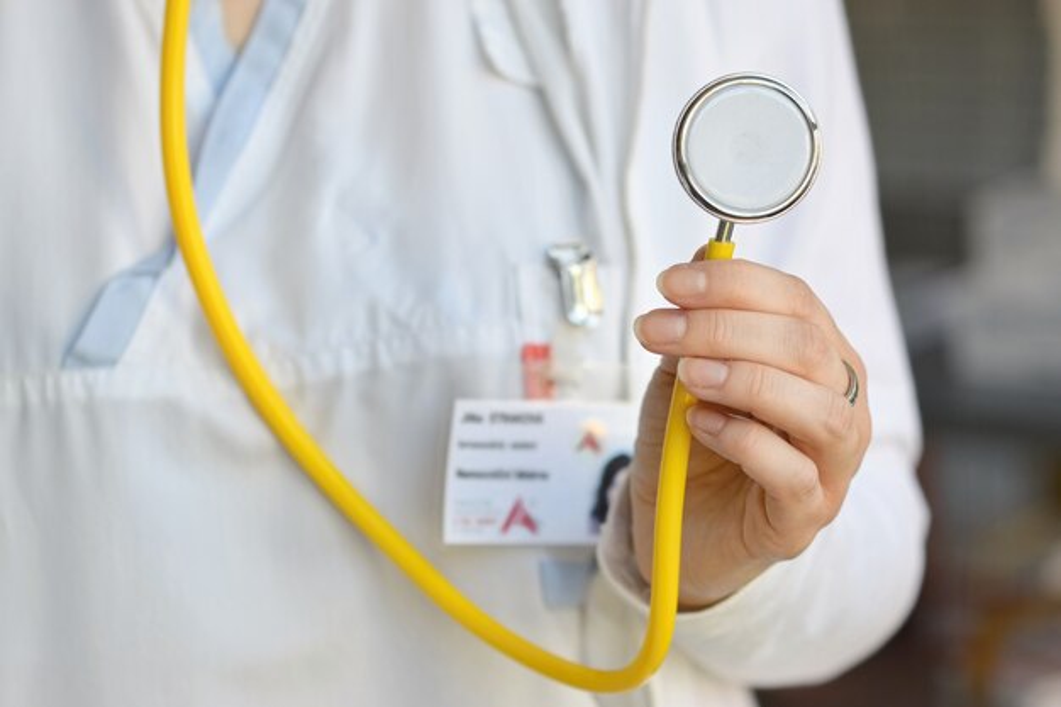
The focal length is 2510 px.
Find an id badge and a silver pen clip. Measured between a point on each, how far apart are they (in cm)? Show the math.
Id badge: pixel (533, 470), depth ~ 99.5 cm
Silver pen clip: pixel (578, 283), depth ~ 98.7 cm
Offset across the image ~ 7.6 cm
Depth offset = 99.5 - 98.7 = 0.8 cm
Straight-line distance = sqrt(offset across the image**2 + depth offset**2) = sqrt(7.6**2 + 0.8**2) = 7.6 cm
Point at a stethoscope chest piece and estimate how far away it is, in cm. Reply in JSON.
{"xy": [746, 148], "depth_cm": 80.6}
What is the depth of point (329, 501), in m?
0.979
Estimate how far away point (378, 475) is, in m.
0.988
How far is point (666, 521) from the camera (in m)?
0.818
